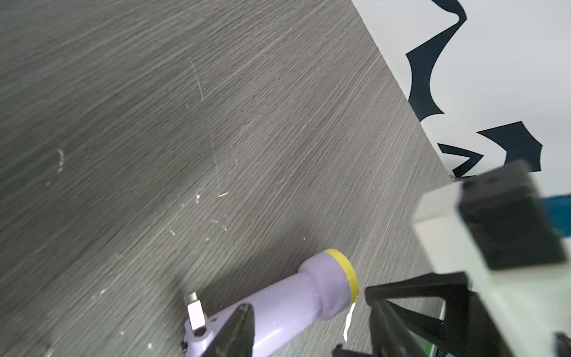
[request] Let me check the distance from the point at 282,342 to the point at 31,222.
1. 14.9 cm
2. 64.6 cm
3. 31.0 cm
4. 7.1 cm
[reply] 1
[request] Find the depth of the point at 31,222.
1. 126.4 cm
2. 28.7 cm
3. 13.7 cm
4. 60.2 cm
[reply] 3
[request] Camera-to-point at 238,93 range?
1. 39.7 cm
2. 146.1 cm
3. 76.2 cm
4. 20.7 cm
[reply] 4
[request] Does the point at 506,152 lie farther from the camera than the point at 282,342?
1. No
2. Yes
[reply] 2
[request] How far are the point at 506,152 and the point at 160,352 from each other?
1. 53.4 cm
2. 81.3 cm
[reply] 1
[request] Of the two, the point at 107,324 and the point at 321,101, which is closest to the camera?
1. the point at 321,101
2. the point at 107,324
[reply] 2
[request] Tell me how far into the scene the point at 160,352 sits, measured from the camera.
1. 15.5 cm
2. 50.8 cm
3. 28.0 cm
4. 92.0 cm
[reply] 1
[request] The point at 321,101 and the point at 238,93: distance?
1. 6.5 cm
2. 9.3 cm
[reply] 2
